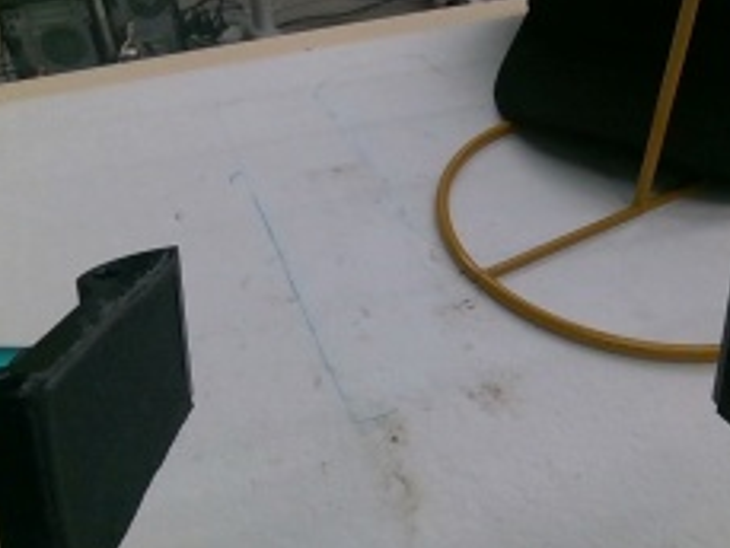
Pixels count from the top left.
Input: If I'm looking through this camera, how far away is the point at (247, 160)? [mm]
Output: 325 mm
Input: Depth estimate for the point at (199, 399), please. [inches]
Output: 8.9 in
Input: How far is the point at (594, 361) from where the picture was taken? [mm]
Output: 229 mm
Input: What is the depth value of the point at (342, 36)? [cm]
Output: 43.2 cm
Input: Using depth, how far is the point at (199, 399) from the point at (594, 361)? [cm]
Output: 13.0 cm
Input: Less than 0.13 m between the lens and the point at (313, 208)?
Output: no
